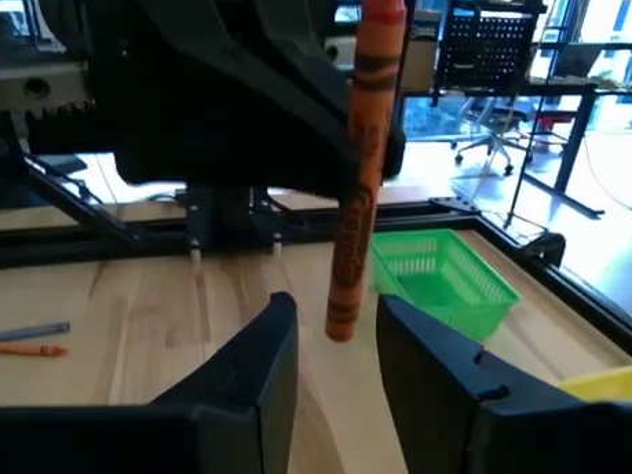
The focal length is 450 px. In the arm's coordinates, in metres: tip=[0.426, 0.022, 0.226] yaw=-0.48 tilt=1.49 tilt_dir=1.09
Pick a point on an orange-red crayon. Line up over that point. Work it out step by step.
Orange-red crayon: at (380, 55)
Spot straight below the gripper: (345, 311)
Offset right in the image ~ 0.003 m
Offset up in the image ~ -0.003 m
Image right, in the arm's axes = (cos(yaw), sin(yaw)) = (cos(-0.48), sin(-0.48)) = (0.887, -0.462)
Image up, in the arm's axes = (-sin(yaw), cos(yaw)) = (0.462, 0.887)
Move = offset right * image right + offset up * image up = 0.003 * (0.887, -0.462) + (-0.003) * (0.462, 0.887) = (0.001, -0.004) m
New position = tip + move = (0.426, 0.022) + (0.001, -0.004) = (0.427, 0.018) m
Distance to move = sqrt(0.001**2 + (-0.004)**2) = 0.004 m
Lined up already (within 0.02 m)? 0.004 < 0.02, so yes
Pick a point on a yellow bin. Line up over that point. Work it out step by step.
Yellow bin: at (621, 385)
Spot straight below the gripper: (345, 311)
Offset right in the image ~ 0.243 m
Offset up in the image ~ 0.175 m (measured in the arm's xy plane; from this camera angle, the point appears below the landing spot)
Image right, in the arm's axes = (cos(yaw), sin(yaw)) = (cos(-0.48), sin(-0.48)) = (0.887, -0.462)
Image up, in the arm's axes = (-sin(yaw), cos(yaw)) = (0.462, 0.887)
Move = offset right * image right + offset up * image up = 0.243 * (0.887, -0.462) + 0.175 * (0.462, 0.887) = (0.296, 0.043) m
New position = tip + move = (0.426, 0.022) + (0.296, 0.043) = (0.722, 0.065) m
Distance to move = sqrt(0.296**2 + 0.043**2) = 0.299 m
Lined up already (within 0.02 m)? 0.299 >= 0.02, so no
